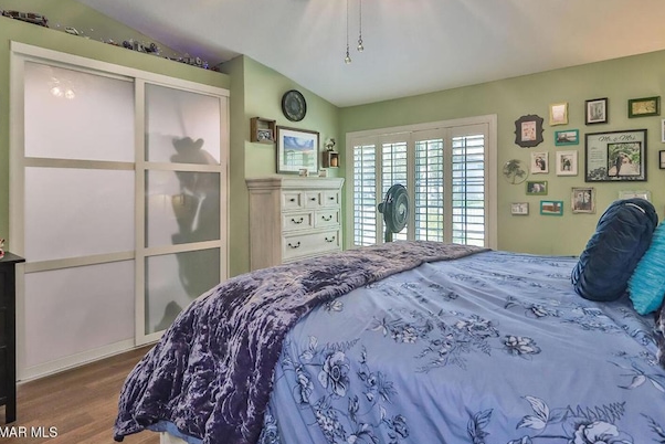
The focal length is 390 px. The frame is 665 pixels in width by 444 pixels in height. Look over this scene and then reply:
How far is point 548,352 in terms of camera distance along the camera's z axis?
3.05ft

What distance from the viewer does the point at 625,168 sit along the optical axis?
300 centimetres

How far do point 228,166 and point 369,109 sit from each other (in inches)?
69.4

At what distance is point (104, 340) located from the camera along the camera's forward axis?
9.87 feet

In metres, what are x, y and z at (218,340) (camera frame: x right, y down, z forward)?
(-0.40, 0.42, 1.39)

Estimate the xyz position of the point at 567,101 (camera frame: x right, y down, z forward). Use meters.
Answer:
(1.94, -1.00, 3.26)

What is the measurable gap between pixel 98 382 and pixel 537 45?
3958 millimetres

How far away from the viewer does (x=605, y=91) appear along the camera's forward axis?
3100 millimetres

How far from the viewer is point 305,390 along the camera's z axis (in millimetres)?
1129

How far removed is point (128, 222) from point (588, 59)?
3842 millimetres

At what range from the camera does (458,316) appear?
1195 millimetres

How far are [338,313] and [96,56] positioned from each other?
9.19ft

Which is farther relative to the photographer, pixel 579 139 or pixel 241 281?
pixel 579 139

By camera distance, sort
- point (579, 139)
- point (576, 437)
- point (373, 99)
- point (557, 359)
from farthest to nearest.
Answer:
point (373, 99)
point (579, 139)
point (557, 359)
point (576, 437)

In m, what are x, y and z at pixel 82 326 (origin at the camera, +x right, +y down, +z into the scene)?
(-1.83, 0.76, 2.89)

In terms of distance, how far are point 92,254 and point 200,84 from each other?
169 centimetres

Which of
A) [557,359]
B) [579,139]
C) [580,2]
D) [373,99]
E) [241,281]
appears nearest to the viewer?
[557,359]

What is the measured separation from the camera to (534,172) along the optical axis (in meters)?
3.43

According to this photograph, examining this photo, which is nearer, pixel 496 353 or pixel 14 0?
pixel 496 353

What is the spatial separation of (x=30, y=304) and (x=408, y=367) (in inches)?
110

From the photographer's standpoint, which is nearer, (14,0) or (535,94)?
(14,0)

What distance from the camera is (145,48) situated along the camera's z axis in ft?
10.5

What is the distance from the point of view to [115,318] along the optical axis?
306cm
